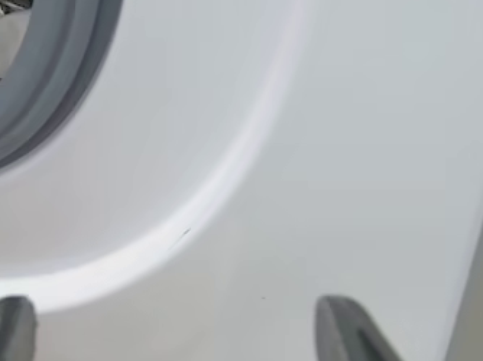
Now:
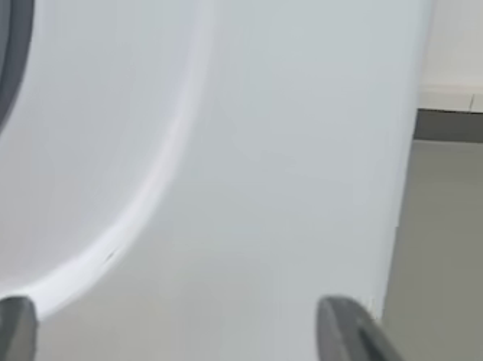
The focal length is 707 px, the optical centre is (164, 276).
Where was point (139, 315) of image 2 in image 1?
[208, 295]
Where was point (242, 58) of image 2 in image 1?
[342, 32]
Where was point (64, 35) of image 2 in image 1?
[154, 7]
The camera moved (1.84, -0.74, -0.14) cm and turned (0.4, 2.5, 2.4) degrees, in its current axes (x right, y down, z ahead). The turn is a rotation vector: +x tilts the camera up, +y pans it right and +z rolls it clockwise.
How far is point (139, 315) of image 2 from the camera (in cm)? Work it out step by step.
Match in image 1: (208, 295)
Lens distortion: small
Corrected for the turn = (208, 295) rotated by (-0.4, -2.5, -2.4) degrees = (178, 299)
Disparity in x = 178 − 139 = 39 px
Pixels from centre = 178 − 164 = 14 px
Depth = (focal length × move right − pixels from centre × move ahead) ÷ disparity = (707 × 1.84 − 14 × (-0.14)) ÷ 39 = (1300.88 − (-1.96)) ÷ 39 = 1302.84 ÷ 39 = 33.4 cm
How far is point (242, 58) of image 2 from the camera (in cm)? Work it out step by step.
Match in image 1: (342, 32)
Lens distortion: small
Corrected for the turn = (342, 32) rotated by (-0.4, -2.5, -2.4) degrees = (299, 33)
Disparity in x = 299 − 242 = 57 px
Pixels from centre = 299 − 164 = 135 px
Depth = (focal length × move right − pixels from centre × move ahead) ÷ disparity = (707 × 1.84 − 135 × (-0.14)) ÷ 57 = (1300.88 − (-18.9)) ÷ 57 = 1319.78 ÷ 57 = 23.2 cm
